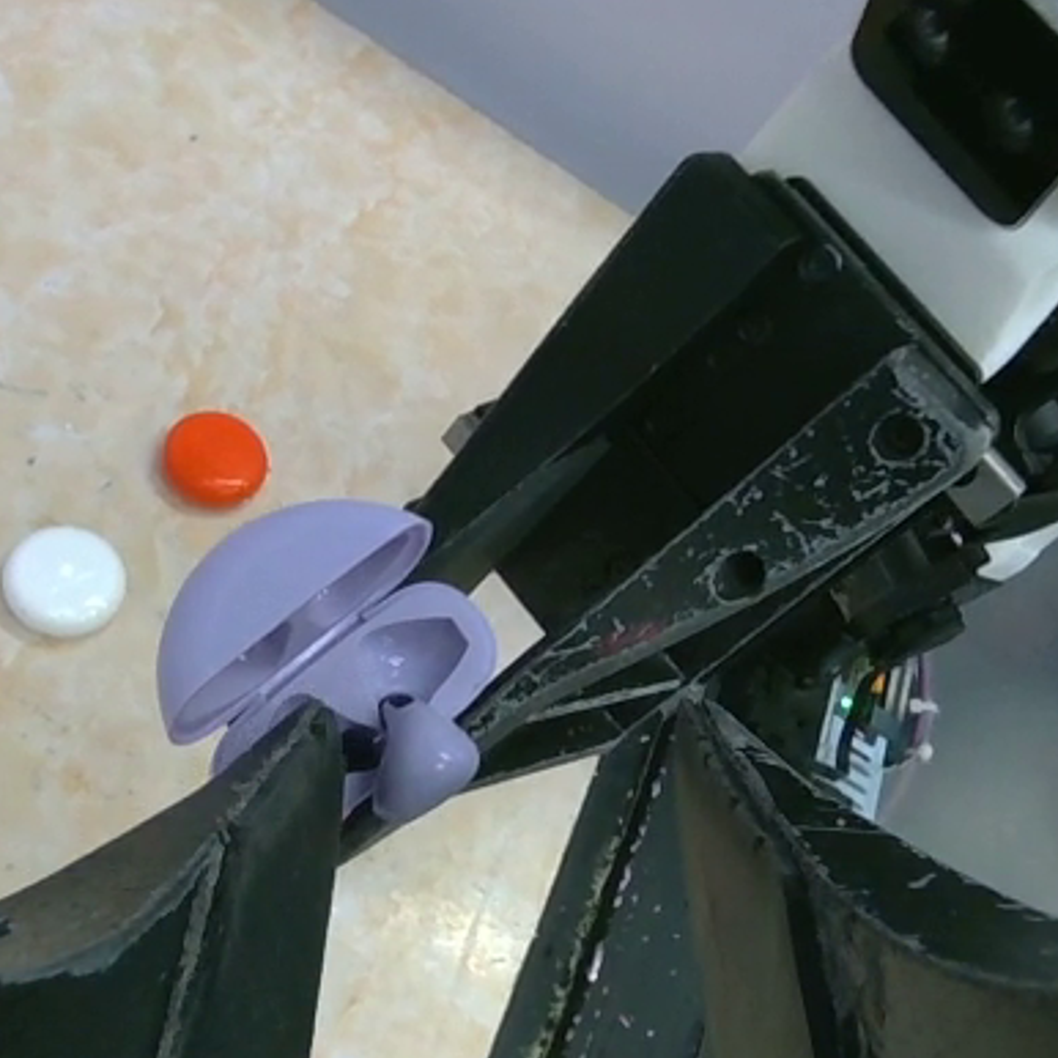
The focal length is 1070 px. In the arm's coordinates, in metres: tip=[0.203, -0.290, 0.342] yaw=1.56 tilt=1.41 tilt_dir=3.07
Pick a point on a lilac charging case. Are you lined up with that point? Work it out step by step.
Lilac charging case: pixel (291, 615)
Going straight down, the gripper lands at: (484, 757)
Gap right in the picture ≈ -0.032 m
Gap up in the picture ≈ 0.010 m
Picture right, in the arm's axes = (cos(yaw), sin(yaw)) = (cos(1.56), sin(1.56)) = (0.011, 1.000)
Picture up, in the arm's axes = (-sin(yaw), cos(yaw)) = (-1.000, 0.011)
Move = gap right · picture right + gap up · picture up = -0.032 · (0.011, 1.000) + 0.010 · (-1.000, 0.011) = (-0.010, -0.032) m
Goal = tip + move = (0.203, -0.290) + (-0.010, -0.032) = (0.193, -0.322) m
Distance to move = √((-0.010)² + (-0.032)²) = 0.034 m
Lined up (within 0.02 m)? 0.034 ≥ 0.02, so no
